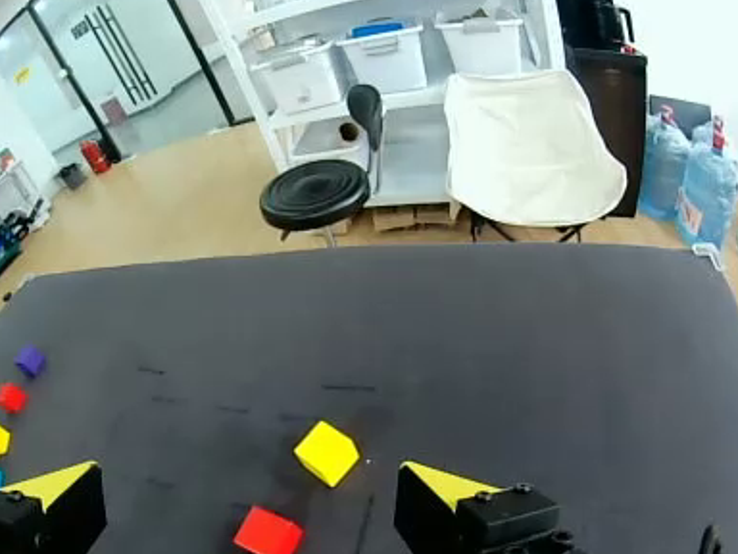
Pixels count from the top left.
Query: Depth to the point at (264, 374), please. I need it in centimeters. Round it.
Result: 35
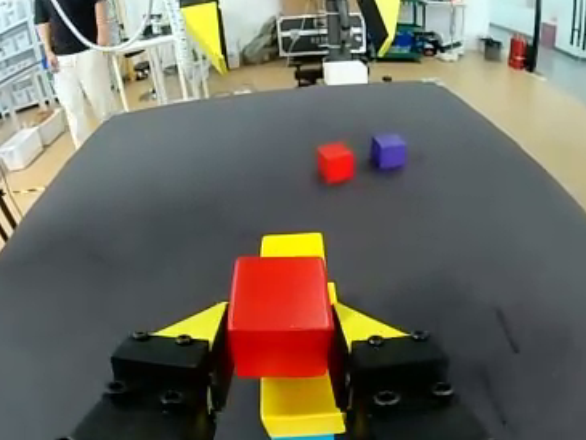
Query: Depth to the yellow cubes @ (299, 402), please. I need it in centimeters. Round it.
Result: 11
